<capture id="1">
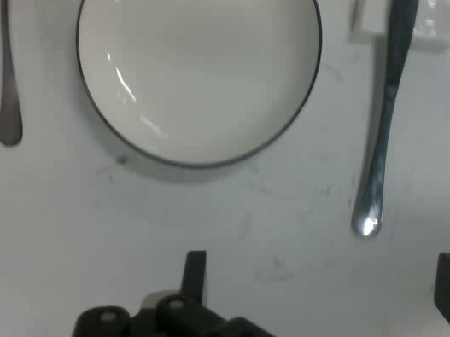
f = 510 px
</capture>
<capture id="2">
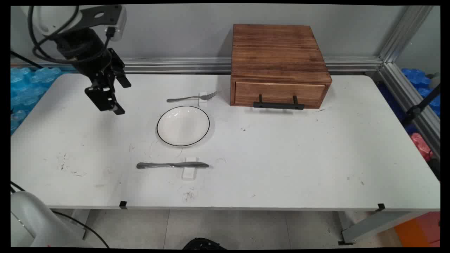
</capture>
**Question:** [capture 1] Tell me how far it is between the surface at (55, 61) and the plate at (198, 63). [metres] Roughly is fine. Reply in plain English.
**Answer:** Around 0.12 m.

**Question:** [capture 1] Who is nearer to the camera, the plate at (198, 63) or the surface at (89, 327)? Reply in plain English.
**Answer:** The surface at (89, 327) sits closer.

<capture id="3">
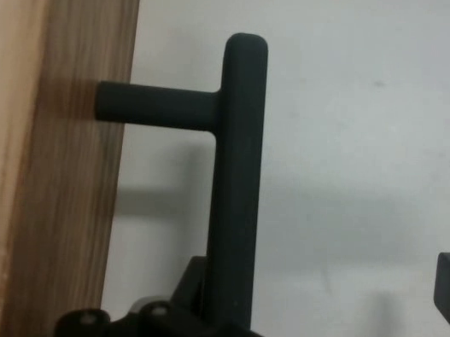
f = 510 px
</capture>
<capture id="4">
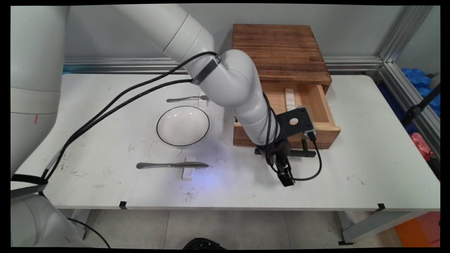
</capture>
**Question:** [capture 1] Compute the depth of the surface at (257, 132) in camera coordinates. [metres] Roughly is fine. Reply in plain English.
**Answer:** 0.41 m.

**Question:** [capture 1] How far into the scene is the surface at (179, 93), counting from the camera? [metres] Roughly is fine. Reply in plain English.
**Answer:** It's roughly 0.42 m from the lens.

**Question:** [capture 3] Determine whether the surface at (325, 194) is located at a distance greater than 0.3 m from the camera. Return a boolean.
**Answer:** false

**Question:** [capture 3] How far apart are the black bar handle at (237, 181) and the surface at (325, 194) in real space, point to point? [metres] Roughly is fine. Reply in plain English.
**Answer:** It comes to 0.11 m.

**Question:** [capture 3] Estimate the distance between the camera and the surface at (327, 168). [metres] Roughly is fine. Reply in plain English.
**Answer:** Around 0.24 m.

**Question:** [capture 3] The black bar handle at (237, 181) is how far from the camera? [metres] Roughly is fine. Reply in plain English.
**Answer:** The camera is 0.14 m from the black bar handle at (237, 181).

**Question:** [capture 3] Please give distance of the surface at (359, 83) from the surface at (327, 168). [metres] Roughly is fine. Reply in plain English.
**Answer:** ~0.05 m

